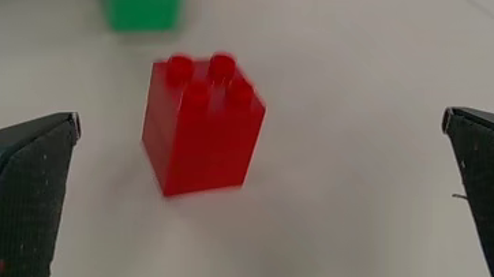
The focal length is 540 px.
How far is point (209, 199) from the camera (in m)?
0.192
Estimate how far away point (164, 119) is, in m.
0.180
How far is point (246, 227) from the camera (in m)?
0.186
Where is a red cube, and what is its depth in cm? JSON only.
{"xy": [204, 112], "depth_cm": 17.3}
